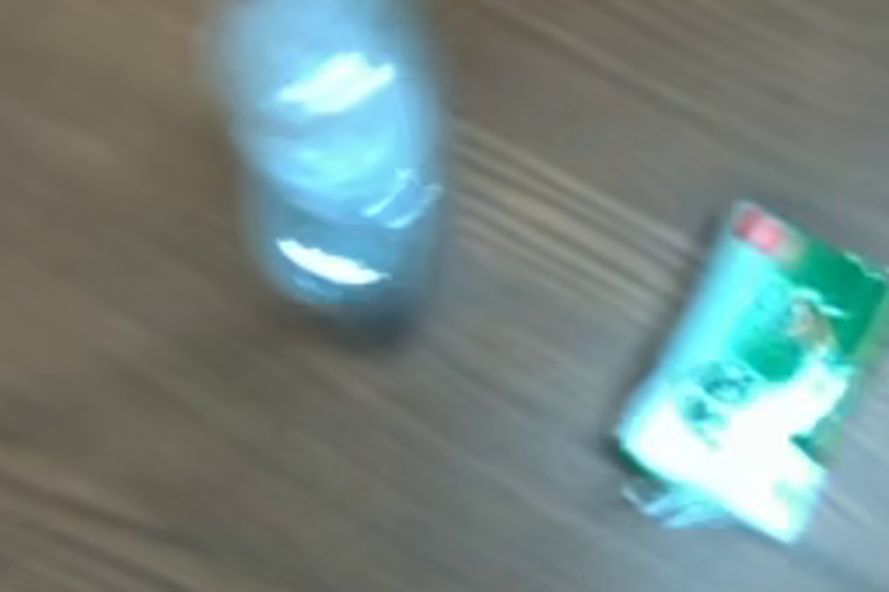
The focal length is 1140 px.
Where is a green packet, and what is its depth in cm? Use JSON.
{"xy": [768, 366], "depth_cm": 34.0}
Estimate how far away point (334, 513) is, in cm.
36.0
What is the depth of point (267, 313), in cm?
37.2
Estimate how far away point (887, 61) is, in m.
0.389
